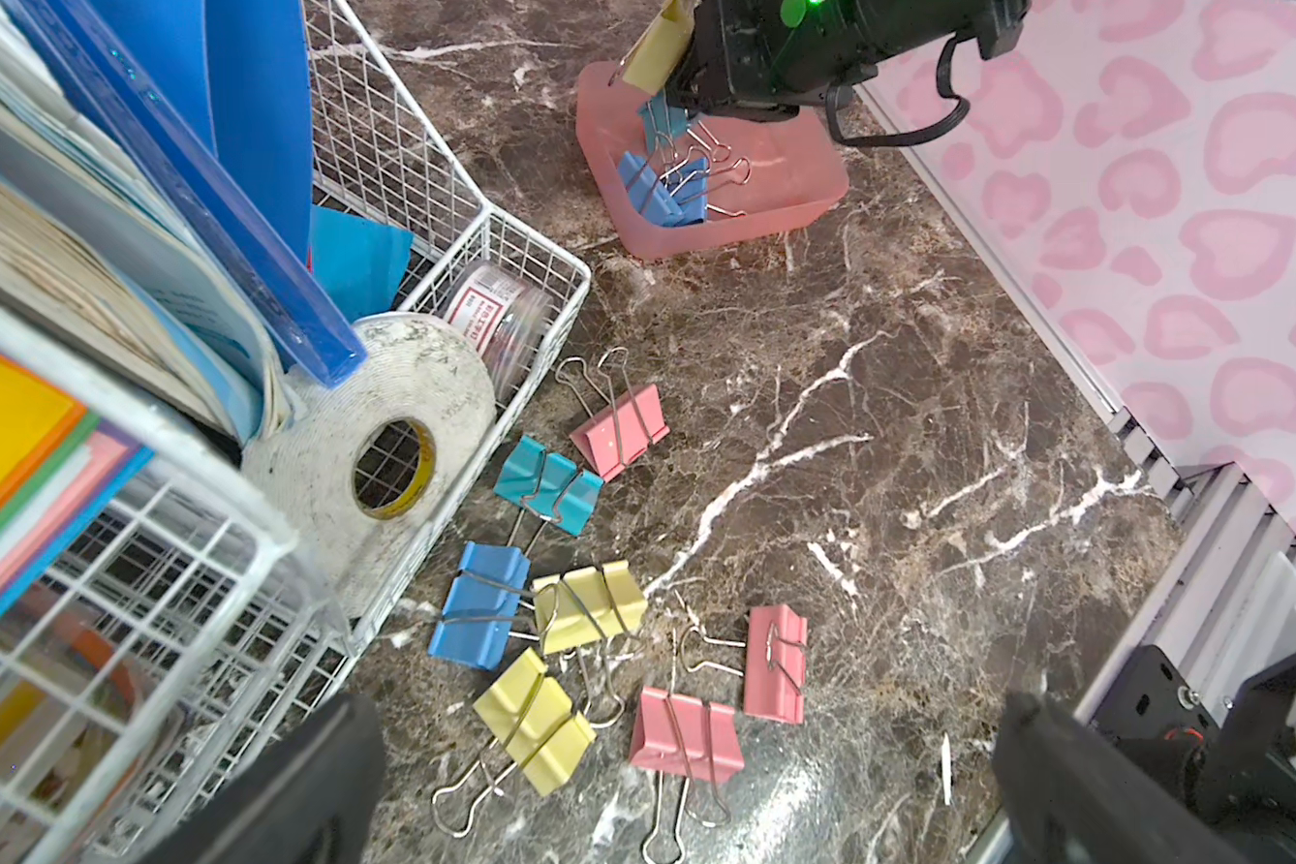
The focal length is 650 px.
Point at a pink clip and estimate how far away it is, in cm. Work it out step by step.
Pixel: (673, 717)
Edges: (635, 724), (739, 749)
Size in the image = √((739 − 635)² + (749 − 724)²) = 107 px
Real size ≈ 5.4 cm
Distance from the camera = focal length × real size / size in the image = 650 × 5.4 / 107 = 32.8 cm
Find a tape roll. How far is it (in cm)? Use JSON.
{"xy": [421, 386], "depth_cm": 28.2}
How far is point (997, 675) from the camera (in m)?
0.40
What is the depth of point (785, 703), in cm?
34.1
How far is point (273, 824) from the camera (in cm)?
6.9
